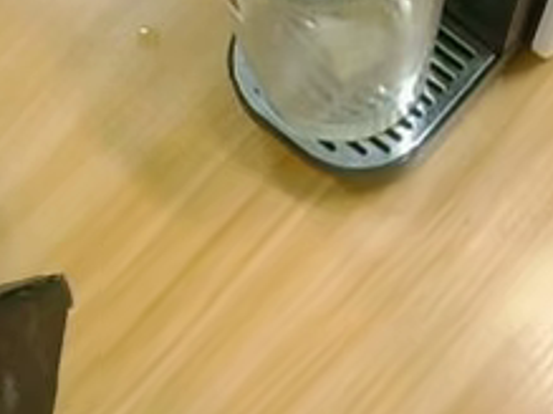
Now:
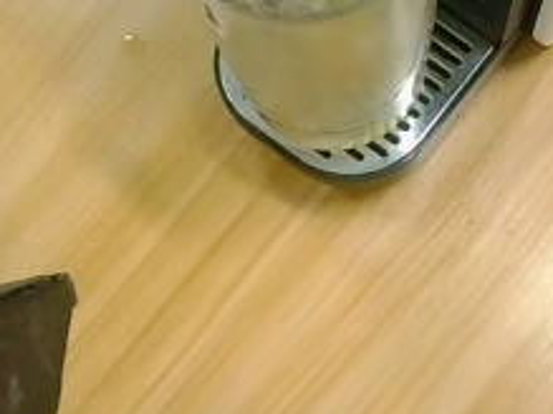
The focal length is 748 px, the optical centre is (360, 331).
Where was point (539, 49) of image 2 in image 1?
[537, 60]
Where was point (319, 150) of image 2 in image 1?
[324, 142]
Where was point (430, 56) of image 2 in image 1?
[434, 60]
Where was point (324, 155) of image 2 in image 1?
[329, 147]
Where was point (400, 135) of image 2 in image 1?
[401, 133]
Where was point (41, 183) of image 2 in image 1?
[54, 163]
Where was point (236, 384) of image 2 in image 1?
[234, 365]
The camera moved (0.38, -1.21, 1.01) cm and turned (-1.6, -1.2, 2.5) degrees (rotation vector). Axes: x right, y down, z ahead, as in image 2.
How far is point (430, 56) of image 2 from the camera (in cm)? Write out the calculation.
Same point in image 1: (434, 60)
Lens distortion: small
With the camera's turn undone = (434, 60) rotated by (1.6, 1.2, -2.5) degrees = (438, 32)
Shift in y = 32 - 56 = -24 px
Pixels from centre = 32 - 331 = -299 px
Depth = (focal length * move down - pixels from centre * move ahead) / shift = (748 * (-1.21) - (-299) * 1.01) / (-24) = (-905.08 - (-301.99)) / (-24) = -603.09 / (-24) = 25.1 cm
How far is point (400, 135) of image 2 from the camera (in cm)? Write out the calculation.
Same point in image 1: (401, 133)
Lens distortion: small
With the camera's turn undone = (401, 133) rotated by (1.6, 1.2, -2.5) degrees = (408, 108)
Shift in y = 108 - 135 = -27 px
Pixels from centre = 108 - 331 = -223 px
Depth = (focal length * move down - pixels from centre * move ahead) / shift = (748 * (-1.21) - (-223) * 1.01) / (-27) = (-905.08 - (-225.23)) / (-27) = -679.85 / (-27) = 25.2 cm
